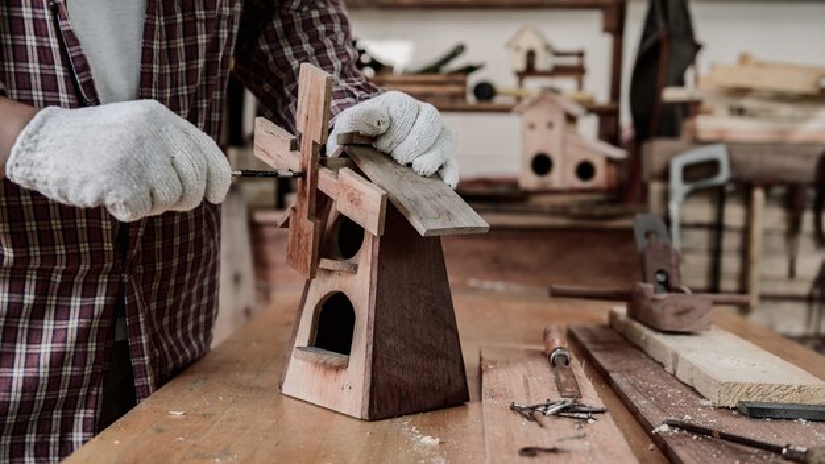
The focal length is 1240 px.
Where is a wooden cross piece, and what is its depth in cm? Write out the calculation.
Pixel: (315, 174)
Edges: (302, 66), (315, 274)
Size in pixels = sqrt((315 - 302)^2 + (274 - 66)^2) = 208 px
Actual size ≈ 18.9 cm
Depth = focal length * actual size / size in pixels = 1240 * 18.9 / 208 = 112.7 cm
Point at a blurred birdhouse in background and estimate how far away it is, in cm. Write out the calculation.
Pixel: (563, 148)
Edges: (518, 106), (613, 189)
Size in pixels = sqrt((613 - 518)^2 + (189 - 106)^2) = 126 px
Actual size ≈ 23.7 cm
Depth = focal length * actual size / size in pixels = 1240 * 23.7 / 126 = 233.2 cm
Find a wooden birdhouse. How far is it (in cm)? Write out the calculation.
Pixel: (368, 270)
Edges: (318, 70), (399, 413)
Size in pixels = sqrt((399 - 318)^2 + (413 - 70)^2) = 352 px
Actual size ≈ 32.1 cm
Depth = focal length * actual size / size in pixels = 1240 * 32.1 / 352 = 113.1 cm
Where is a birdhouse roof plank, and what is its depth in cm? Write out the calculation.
Pixel: (418, 195)
Edges: (344, 148), (484, 232)
Size in pixels = sqrt((484 - 344)^2 + (232 - 148)^2) = 163 px
Actual size ≈ 14.6 cm
Depth = focal length * actual size / size in pixels = 1240 * 14.6 / 163 = 111.1 cm
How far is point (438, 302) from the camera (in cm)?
115.7
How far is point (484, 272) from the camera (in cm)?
225.0
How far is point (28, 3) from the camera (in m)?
1.141
